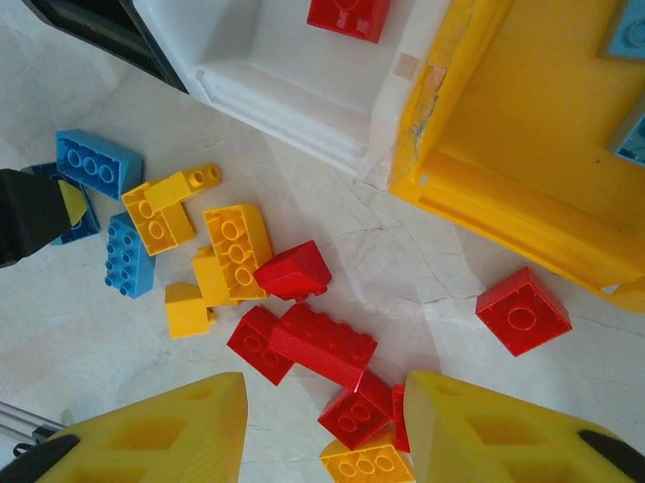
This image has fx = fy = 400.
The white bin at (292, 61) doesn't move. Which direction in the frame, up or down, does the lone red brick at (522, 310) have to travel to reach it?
up
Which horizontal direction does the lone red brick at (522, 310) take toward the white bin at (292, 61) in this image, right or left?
left
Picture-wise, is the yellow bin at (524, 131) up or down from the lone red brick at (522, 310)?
up
